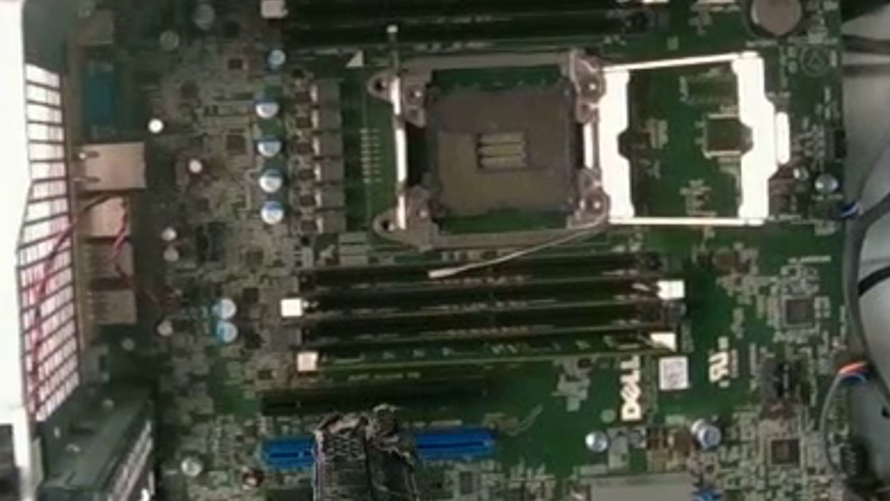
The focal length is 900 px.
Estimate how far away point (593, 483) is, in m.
0.366
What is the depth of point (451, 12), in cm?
35.7
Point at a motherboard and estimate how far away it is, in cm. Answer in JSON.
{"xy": [495, 179], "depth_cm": 35.9}
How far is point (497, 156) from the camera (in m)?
0.359
